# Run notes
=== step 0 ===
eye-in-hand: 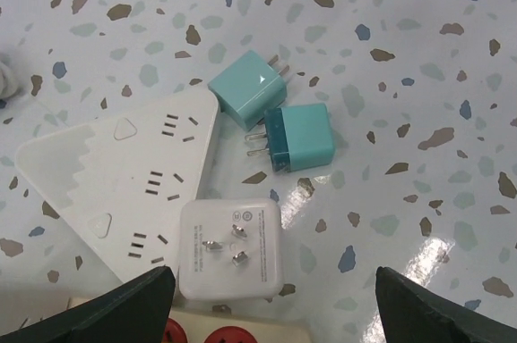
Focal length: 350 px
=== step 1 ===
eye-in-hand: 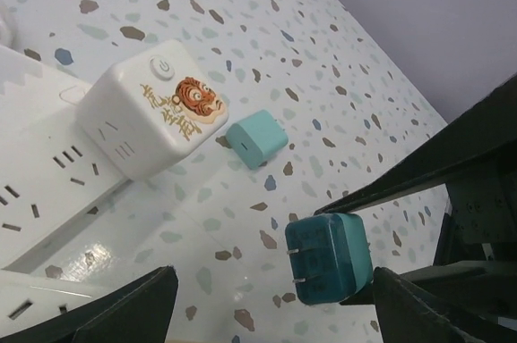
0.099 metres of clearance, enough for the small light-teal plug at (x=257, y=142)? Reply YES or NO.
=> YES
